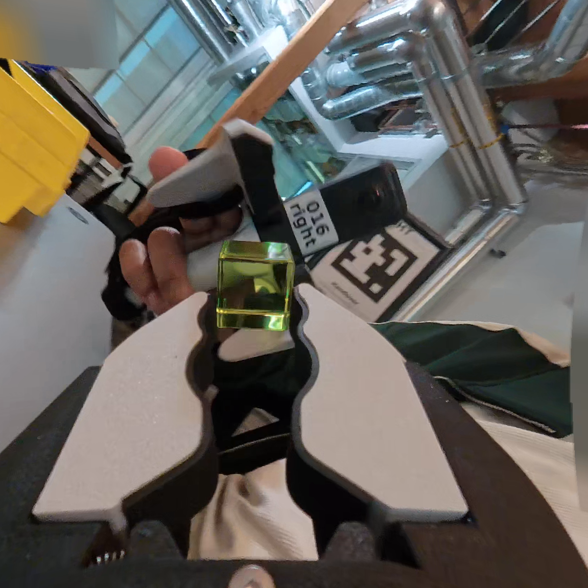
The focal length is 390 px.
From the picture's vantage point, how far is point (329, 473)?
2.64 inches

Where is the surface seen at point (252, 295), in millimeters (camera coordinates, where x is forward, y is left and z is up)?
(132, 15, -1)

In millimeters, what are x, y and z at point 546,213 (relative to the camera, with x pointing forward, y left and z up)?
(3153, -1825, 572)

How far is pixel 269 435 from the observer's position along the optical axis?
42.4 cm

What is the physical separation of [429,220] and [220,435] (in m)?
3.285

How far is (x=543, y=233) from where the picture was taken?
305.3 cm

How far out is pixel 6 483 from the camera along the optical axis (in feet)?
0.198

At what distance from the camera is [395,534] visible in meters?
0.061

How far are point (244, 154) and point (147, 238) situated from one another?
0.106m

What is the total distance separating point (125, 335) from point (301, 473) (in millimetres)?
325

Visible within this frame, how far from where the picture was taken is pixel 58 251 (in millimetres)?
382

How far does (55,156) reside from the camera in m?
0.317

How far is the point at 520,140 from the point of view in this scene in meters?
3.271

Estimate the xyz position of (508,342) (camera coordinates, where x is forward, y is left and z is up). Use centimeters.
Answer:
(44.6, -22.7, -5.5)

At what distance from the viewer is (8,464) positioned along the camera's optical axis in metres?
0.064
